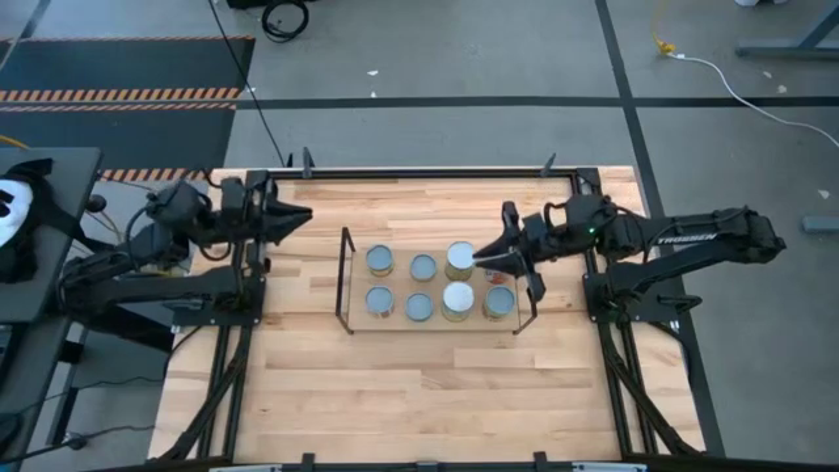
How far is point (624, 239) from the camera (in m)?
0.698
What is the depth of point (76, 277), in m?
0.700
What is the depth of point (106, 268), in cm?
69.8
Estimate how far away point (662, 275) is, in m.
0.857
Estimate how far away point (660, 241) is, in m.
0.709
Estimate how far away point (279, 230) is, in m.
0.700
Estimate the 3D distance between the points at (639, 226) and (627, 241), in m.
0.038
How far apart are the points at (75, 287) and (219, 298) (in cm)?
24.9
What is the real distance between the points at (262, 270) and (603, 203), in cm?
54.4
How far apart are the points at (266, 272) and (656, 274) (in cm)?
75.3
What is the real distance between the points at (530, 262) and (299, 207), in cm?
40.1
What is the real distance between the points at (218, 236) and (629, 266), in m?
0.818
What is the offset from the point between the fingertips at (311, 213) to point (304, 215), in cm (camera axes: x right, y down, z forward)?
-0.9, 0.5, -0.9
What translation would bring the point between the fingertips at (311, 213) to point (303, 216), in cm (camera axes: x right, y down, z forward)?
-1.0, 0.7, -1.0
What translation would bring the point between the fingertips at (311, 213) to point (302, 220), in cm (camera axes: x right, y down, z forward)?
-1.4, 1.3, -0.6
